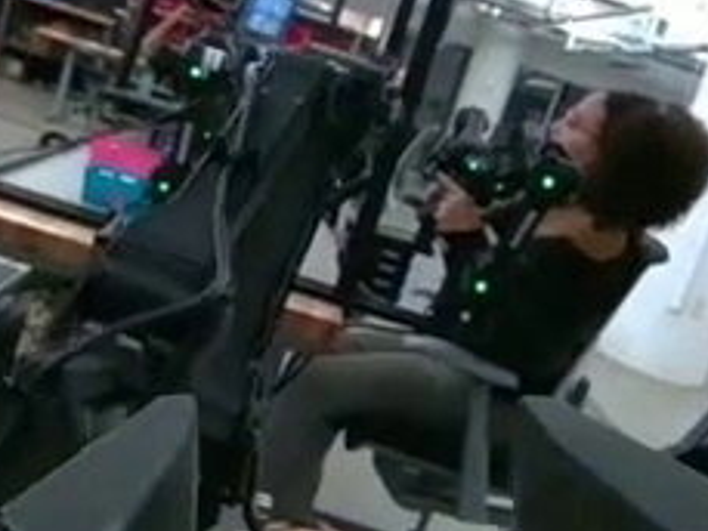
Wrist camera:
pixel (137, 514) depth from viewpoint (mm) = 75
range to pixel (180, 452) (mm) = 90
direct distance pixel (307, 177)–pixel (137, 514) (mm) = 559
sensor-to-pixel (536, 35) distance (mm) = 5209
